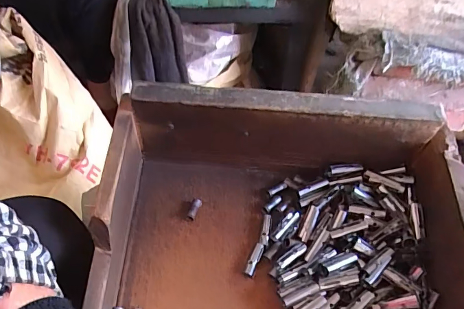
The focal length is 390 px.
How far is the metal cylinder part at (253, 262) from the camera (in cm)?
40.0
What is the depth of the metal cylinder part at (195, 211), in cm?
42.9
